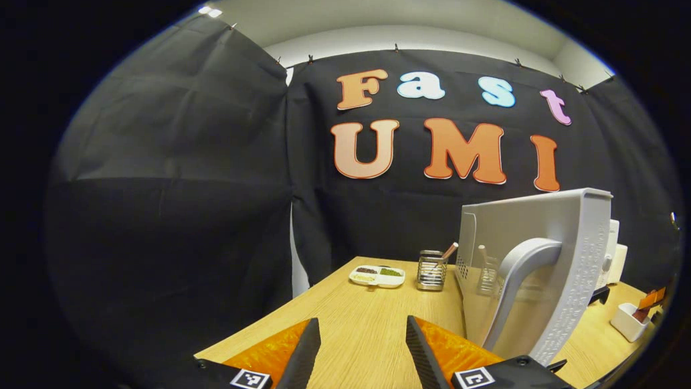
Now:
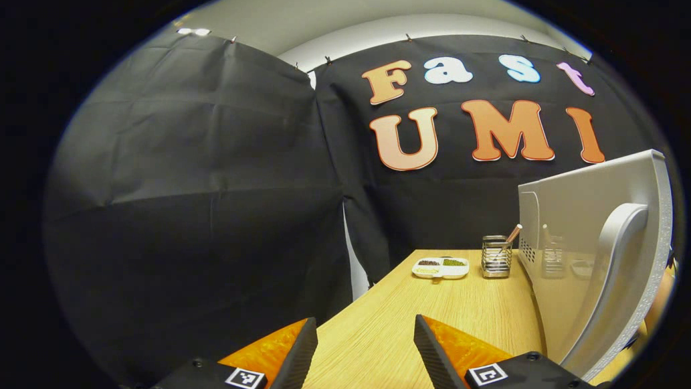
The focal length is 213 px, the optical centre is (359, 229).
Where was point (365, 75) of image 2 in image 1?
[340, 80]
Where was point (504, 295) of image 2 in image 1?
[435, 307]
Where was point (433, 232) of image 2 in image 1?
[374, 241]
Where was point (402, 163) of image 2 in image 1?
[355, 171]
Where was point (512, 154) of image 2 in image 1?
[463, 175]
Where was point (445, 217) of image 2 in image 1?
[388, 227]
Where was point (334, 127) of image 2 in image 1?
[296, 127]
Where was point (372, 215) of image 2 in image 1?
[317, 218]
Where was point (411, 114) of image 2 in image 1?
[373, 124]
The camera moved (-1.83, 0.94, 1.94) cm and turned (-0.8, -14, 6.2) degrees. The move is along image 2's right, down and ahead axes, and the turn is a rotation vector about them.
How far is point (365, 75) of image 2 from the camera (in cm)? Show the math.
Match in image 1: (340, 80)
Lens distortion: too large to triangulate
Depth by eye ≈ 87.5 cm
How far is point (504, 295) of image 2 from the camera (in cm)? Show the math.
Match in image 1: (435, 307)
Lens distortion: too large to triangulate
Depth by eye ≈ 37.1 cm
